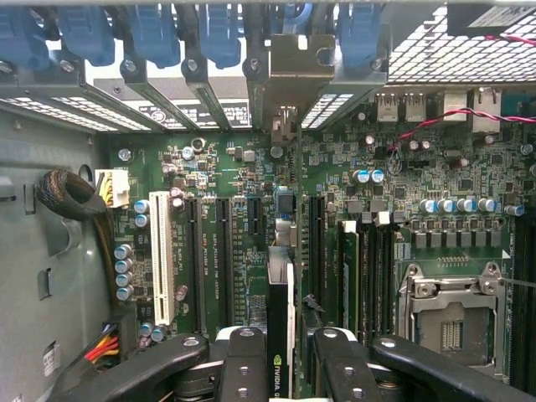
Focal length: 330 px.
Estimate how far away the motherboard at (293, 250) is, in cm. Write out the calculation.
Actual size ≈ 27.1 cm
Edge pixels: (116, 263), (514, 234)
Size in the image = √((514 − 116)² + (263 − 234)²) = 399 px
Depth = focal length × actual size / size in the image = 330 × 27.1 / 399 = 22.4 cm
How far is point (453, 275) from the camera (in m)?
0.227
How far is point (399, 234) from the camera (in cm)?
22.4
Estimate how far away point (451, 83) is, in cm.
18.3
